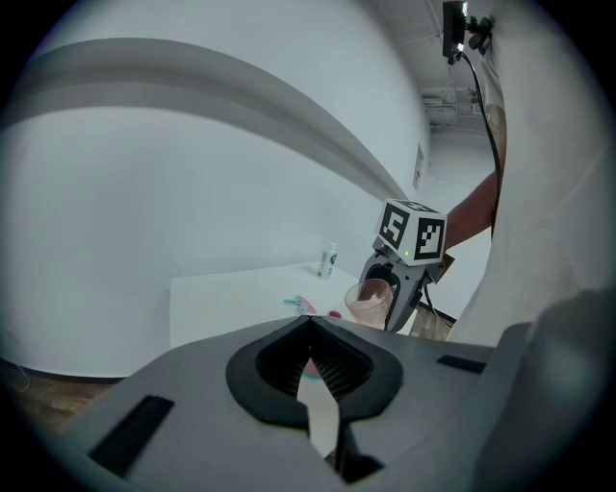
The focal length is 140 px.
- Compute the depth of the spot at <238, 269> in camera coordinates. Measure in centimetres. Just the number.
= 61.1
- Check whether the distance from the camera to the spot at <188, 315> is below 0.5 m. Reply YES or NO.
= YES
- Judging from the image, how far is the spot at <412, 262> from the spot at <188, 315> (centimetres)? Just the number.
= 48.7
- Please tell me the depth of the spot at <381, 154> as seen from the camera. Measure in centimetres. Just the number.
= 82.4
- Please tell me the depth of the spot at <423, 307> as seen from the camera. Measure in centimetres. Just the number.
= 204.6
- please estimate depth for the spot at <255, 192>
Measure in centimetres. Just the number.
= 56.3
